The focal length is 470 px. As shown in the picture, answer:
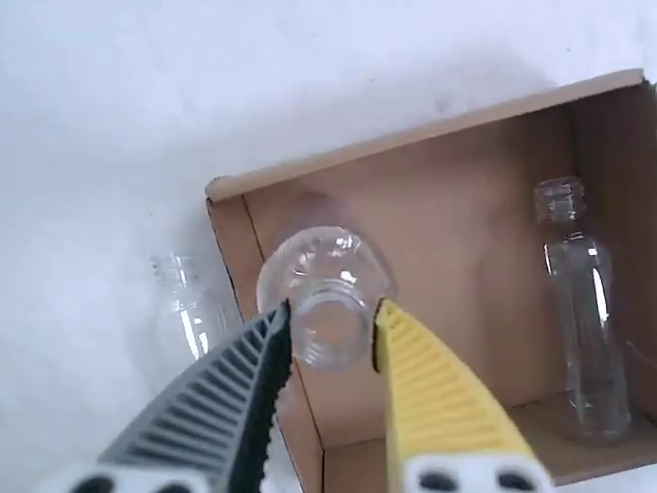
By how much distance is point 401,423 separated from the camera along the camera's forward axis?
0.09 meters

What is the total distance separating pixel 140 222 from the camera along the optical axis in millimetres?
203

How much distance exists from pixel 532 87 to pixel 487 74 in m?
0.02

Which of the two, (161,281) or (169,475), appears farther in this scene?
(161,281)

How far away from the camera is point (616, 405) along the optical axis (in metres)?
0.20

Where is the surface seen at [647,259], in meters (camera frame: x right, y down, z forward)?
(0.122, 0.005, 0.180)

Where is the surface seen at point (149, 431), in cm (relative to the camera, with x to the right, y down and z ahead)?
(-3.2, 3.3, 8.5)

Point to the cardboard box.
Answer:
(432, 127)

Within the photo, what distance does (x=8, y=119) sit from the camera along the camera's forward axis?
192 mm

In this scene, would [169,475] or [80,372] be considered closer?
[169,475]

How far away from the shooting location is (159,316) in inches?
8.40

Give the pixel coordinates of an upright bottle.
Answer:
(324,270)

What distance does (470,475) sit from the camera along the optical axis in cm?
7.7

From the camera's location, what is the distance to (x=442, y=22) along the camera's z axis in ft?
0.61

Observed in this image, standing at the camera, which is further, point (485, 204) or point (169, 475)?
point (485, 204)

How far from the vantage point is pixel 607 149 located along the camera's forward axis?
0.18 meters

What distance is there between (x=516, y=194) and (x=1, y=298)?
0.23 m

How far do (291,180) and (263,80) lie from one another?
0.135 feet

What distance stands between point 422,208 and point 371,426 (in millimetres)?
109
